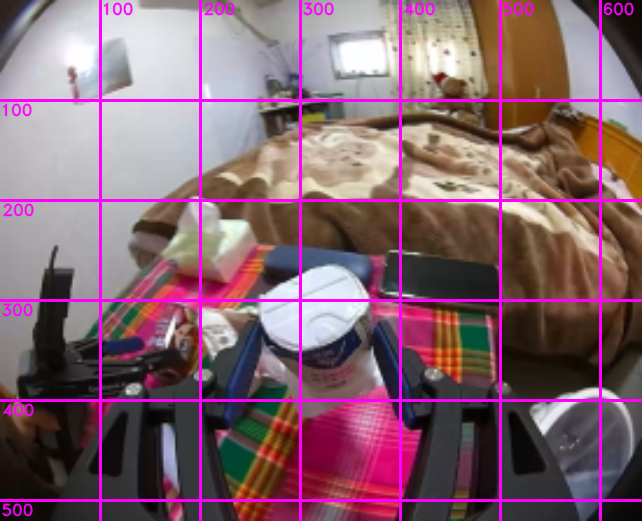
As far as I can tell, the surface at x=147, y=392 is 6.5 cm from the camera.
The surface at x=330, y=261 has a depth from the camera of 30.4 cm.
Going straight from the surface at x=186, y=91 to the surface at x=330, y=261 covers 176.9 cm.
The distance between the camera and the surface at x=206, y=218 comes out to 32.8 cm.
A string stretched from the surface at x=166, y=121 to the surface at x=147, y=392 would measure 171.8 cm.
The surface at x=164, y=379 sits 22.9 cm from the camera.
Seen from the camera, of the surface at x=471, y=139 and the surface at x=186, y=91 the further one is the surface at x=186, y=91.
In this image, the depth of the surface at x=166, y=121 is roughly 117.0 cm.
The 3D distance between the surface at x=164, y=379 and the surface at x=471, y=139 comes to 143.2 cm.
